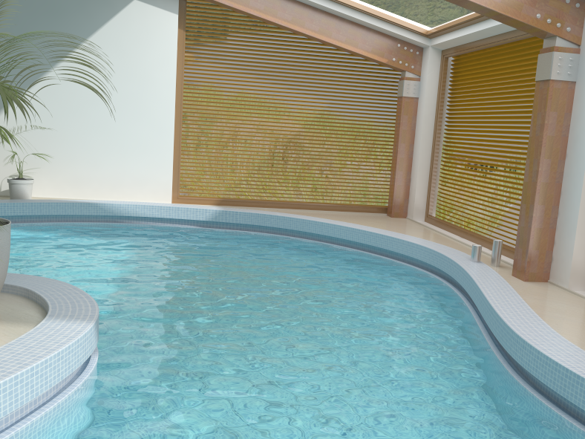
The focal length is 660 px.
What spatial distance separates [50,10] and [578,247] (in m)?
9.00

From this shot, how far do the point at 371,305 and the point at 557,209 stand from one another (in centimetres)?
235

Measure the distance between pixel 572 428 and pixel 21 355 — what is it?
3.42m

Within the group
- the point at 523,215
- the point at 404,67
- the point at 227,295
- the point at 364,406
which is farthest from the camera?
the point at 404,67

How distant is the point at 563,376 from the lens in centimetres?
431

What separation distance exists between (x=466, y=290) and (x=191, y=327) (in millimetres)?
3143

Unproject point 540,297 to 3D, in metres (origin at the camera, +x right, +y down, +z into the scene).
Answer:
(2.50, 0.78, 6.56)

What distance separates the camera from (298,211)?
1214 centimetres

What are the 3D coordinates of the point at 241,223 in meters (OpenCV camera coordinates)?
(-0.86, 0.08, 11.10)

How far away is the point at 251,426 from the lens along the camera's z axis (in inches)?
153

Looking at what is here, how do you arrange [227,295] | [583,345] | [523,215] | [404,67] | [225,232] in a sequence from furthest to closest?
1. [404,67]
2. [225,232]
3. [523,215]
4. [227,295]
5. [583,345]

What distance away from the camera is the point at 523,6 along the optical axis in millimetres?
6815

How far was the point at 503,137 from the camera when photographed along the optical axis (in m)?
9.59

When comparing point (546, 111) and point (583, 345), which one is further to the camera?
point (546, 111)

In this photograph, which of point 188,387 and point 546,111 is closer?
point 188,387

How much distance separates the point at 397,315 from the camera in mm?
6512

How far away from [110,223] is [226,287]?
4.42 metres

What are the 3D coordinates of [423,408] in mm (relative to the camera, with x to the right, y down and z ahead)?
(866, 1246, 4302)

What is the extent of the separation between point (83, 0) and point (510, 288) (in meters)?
8.48

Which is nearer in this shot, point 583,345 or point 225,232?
point 583,345

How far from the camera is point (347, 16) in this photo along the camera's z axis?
11309 millimetres

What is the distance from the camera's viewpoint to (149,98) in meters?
11.5

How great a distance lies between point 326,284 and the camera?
764cm
